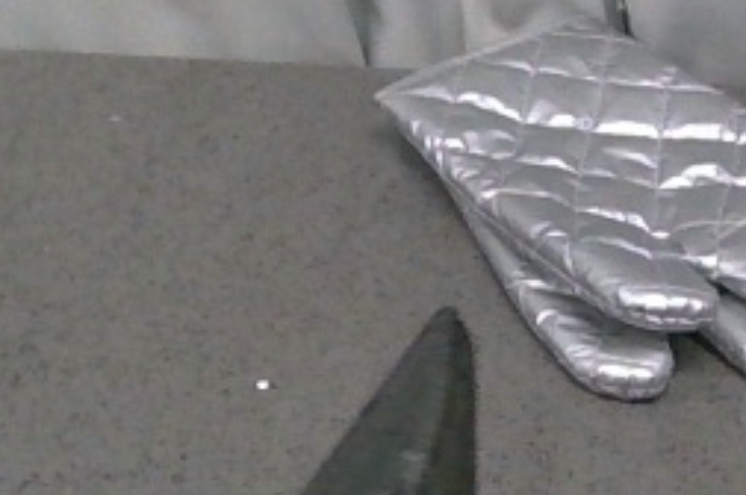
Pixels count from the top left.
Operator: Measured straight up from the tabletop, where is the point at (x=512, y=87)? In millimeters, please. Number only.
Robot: 40
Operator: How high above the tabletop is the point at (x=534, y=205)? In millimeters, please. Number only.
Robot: 40
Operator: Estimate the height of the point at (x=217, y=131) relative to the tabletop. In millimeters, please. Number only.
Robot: 0
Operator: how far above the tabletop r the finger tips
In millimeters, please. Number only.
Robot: 287
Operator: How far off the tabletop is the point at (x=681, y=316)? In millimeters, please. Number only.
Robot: 45
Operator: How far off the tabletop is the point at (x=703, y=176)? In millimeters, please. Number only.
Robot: 34
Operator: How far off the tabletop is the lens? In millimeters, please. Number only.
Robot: 357
